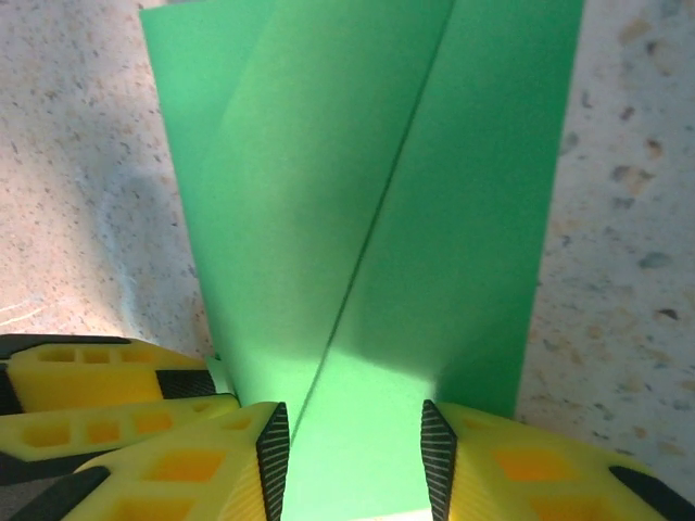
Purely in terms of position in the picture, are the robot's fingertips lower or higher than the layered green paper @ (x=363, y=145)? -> In the picture, the robot's fingertips appear lower than the layered green paper @ (x=363, y=145).
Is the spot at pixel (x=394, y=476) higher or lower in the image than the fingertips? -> The spot at pixel (x=394, y=476) is lower in the image.
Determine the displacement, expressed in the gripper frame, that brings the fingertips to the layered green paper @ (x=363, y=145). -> Go 1 millimeter to the right, 56 millimeters up and 16 millimeters forward.
